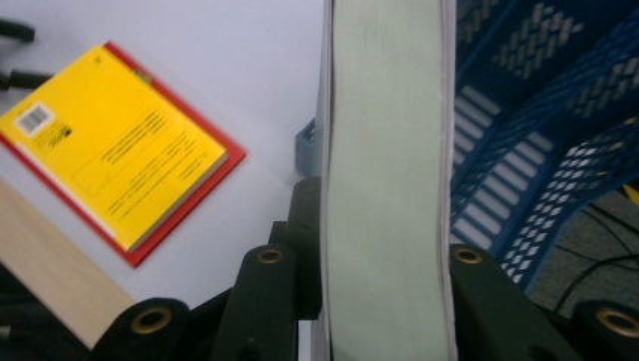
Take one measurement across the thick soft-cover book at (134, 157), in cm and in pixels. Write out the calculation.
Physical span ~ 22.7 cm
Edge pixels: (51, 79), (189, 210)
Apparent span = sqrt((189 - 51)**2 + (210 - 79)**2) = 190 px
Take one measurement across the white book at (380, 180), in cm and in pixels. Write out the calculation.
Physical span ~ 2.3 cm
Edge pixels: (324, 180), (448, 180)
Apparent span = 448 - 324 = 124 px
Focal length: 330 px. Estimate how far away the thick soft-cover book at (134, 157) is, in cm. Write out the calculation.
Depth = focal length * physical span / apparent span = 330 * 22.7 / 190 = 39.4 cm
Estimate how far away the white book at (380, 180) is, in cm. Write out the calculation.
Depth = focal length * physical span / apparent span = 330 * 2.3 / 124 = 6.1 cm
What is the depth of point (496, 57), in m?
0.399
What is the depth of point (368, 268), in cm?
6.2
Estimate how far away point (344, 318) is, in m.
0.061
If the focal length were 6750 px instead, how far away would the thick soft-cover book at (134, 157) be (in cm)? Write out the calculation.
Depth = focal length * physical span / apparent span = 6750 * 22.7 / 190 = 806.4 cm
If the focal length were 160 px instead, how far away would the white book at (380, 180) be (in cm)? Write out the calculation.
Depth = focal length * physical span / apparent span = 160 * 2.3 / 124 = 3.0 cm
